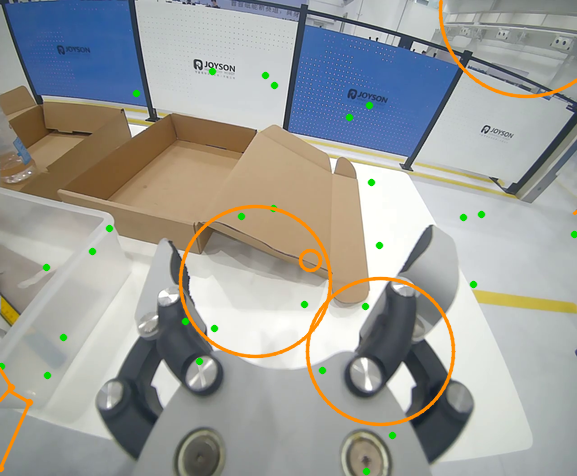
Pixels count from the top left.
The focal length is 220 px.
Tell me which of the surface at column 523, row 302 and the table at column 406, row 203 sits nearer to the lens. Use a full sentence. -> For the surface at column 523, row 302 versus the table at column 406, row 203, closer to the camera is the table at column 406, row 203.
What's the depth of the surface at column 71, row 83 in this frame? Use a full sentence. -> In camera coordinates, the surface at column 71, row 83 has a depth of 7.0 feet.
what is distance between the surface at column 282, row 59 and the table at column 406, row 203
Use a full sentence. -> Measured point to point, the surface at column 282, row 59 and the table at column 406, row 203 are 6.8 feet apart.
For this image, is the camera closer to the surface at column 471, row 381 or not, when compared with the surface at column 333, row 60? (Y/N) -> Y
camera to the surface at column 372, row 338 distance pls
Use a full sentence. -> The surface at column 372, row 338 has a depth from the camera of 0.2 feet.
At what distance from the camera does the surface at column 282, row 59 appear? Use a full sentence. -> Measured from the camera, the surface at column 282, row 59 is 6.3 feet away.
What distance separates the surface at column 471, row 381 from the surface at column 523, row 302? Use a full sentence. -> The actual distance between the surface at column 471, row 381 and the surface at column 523, row 302 is close to 5.8 feet.
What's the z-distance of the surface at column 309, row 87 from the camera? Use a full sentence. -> The distance from the camera to the surface at column 309, row 87 is 6.7 feet.
